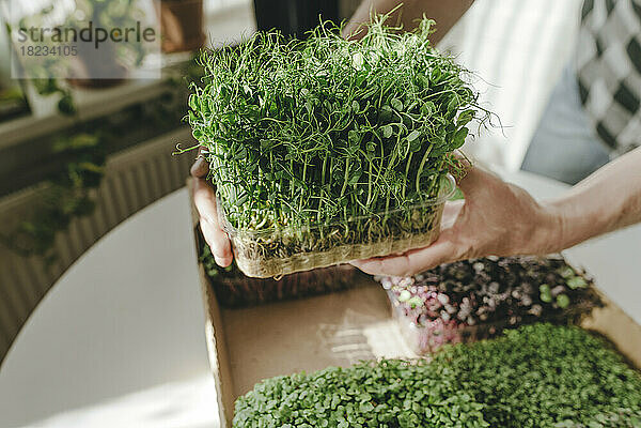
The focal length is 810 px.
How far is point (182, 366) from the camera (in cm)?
68.1
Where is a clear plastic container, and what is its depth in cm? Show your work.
Location: (338, 239)
Edge pixels: (235, 256), (440, 219)
Size in pixels = √((440 − 235)² + (256 − 219)²) = 208 px
Physical size ≈ 14.5 cm
Distance = focal length × physical size ÷ size in pixels = 810 × 14.5 ÷ 208 = 56.5 cm
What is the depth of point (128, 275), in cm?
77.0
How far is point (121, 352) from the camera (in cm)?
69.3
